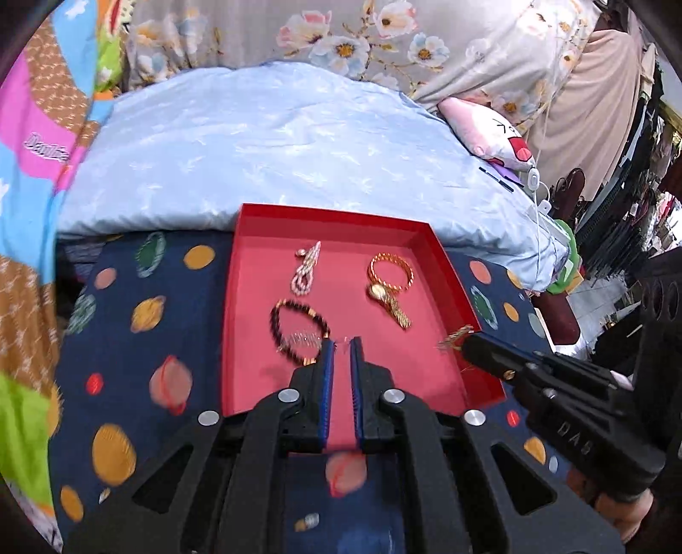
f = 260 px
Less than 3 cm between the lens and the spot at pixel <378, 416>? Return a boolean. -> false
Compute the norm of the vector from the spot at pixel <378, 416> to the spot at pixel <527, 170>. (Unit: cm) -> 119.0 cm
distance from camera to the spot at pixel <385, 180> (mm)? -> 412 mm
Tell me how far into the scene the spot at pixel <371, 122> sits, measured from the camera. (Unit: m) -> 0.631 m
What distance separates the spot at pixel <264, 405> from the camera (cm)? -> 7.4 cm
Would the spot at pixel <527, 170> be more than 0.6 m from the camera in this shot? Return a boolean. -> true
